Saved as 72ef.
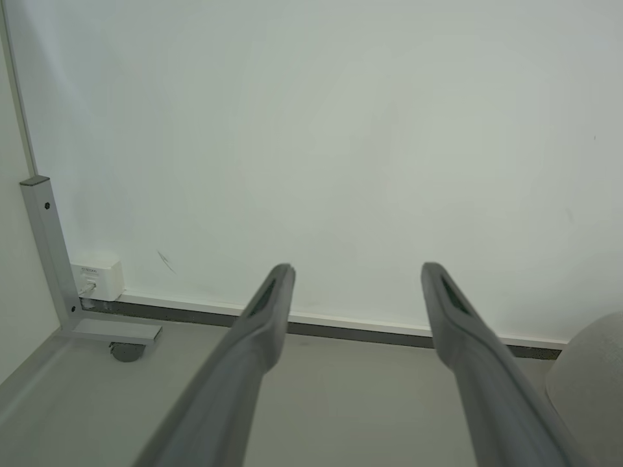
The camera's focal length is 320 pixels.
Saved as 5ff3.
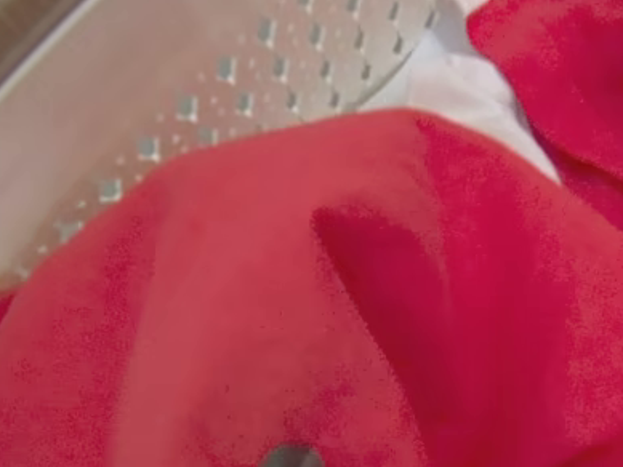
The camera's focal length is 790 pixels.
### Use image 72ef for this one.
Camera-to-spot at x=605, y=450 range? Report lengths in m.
0.427

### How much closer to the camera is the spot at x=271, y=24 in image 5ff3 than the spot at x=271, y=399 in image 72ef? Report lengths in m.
0.448

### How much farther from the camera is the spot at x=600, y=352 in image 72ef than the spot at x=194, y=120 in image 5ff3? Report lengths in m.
0.275

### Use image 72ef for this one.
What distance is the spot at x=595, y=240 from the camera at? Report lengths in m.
0.662

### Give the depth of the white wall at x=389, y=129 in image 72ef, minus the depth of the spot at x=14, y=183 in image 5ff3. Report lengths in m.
0.438

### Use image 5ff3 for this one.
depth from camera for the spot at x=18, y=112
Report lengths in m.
0.169

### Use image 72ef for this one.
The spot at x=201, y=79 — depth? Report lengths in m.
0.610

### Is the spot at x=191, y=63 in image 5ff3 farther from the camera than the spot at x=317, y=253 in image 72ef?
No.

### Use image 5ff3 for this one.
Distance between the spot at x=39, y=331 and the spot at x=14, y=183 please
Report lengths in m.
0.036

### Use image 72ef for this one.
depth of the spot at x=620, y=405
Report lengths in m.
0.418

